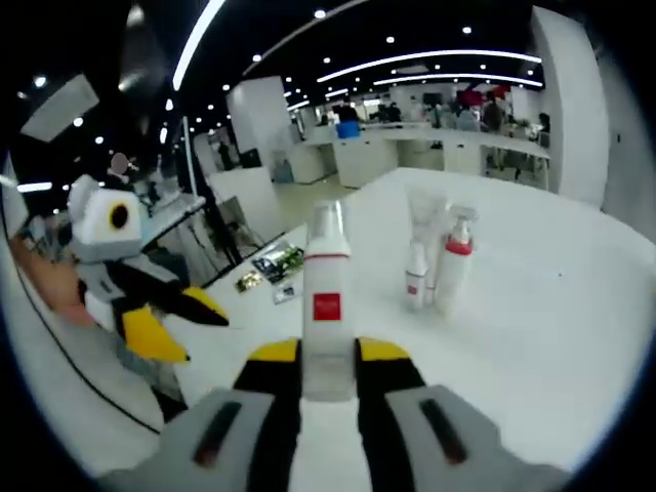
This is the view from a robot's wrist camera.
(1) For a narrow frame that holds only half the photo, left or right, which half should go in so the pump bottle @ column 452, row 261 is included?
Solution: right
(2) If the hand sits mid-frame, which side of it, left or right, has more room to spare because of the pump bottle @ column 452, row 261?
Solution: left
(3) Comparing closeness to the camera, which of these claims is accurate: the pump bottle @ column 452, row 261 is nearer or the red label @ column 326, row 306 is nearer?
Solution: the red label is nearer
